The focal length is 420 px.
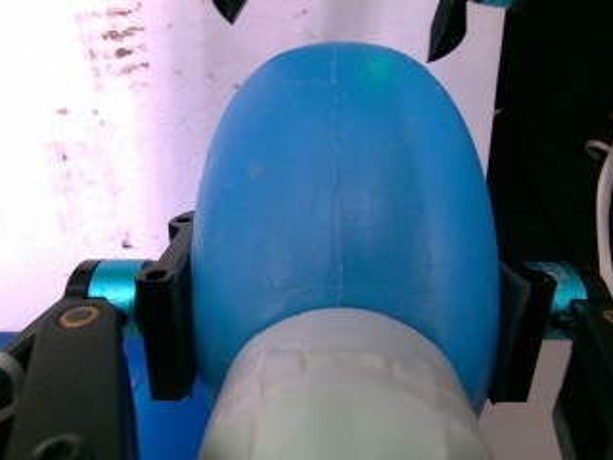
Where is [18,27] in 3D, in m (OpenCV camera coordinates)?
(-0.189, -0.133, 0.261)

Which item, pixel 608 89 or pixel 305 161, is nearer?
pixel 305 161

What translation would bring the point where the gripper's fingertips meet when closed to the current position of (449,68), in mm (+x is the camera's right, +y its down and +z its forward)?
(84, -108, 151)

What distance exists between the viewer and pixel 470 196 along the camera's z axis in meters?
0.082

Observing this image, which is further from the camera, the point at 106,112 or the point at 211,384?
the point at 106,112

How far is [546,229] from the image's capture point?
38.9 cm

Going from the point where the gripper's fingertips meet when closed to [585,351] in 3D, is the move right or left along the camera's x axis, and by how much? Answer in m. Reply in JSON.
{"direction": "right", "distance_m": 0.041}

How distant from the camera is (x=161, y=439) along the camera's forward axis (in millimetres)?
231

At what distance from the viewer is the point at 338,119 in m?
0.082

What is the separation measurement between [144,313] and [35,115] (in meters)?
0.271

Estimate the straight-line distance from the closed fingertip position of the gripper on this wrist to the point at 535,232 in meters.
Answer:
0.346

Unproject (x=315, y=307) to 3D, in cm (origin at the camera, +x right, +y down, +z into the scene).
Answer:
(0.1, 1.4, 7.4)

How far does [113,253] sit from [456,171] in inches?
11.30

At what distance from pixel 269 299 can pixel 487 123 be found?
248 mm

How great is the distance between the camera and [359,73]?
87mm

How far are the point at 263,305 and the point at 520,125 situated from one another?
36.7 cm

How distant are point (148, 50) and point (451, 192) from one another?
9.85 inches

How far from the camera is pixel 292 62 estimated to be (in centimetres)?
9.1

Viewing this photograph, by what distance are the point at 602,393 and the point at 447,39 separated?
0.144 meters

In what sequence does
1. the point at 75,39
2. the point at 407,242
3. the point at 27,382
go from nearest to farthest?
the point at 27,382 → the point at 407,242 → the point at 75,39

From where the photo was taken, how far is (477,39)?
25.9 centimetres

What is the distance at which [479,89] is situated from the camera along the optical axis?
0.877 ft

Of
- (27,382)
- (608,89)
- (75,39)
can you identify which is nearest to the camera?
(27,382)

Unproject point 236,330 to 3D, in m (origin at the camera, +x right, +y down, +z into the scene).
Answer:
(-0.013, 0.019, 0.076)

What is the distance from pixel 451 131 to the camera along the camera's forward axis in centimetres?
8.6

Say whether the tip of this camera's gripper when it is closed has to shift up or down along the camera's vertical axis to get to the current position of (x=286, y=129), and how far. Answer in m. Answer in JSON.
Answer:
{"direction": "up", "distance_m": 0.026}
